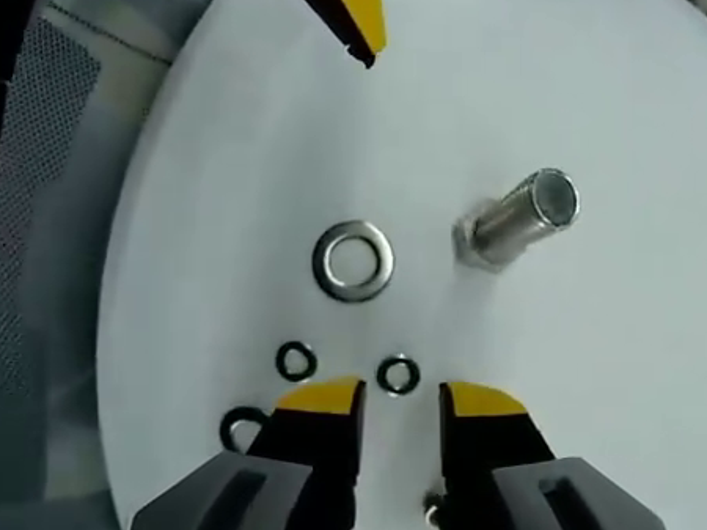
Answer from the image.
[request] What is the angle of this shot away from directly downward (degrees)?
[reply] 7
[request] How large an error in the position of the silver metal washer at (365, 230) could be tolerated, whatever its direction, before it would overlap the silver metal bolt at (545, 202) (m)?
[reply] 0.03
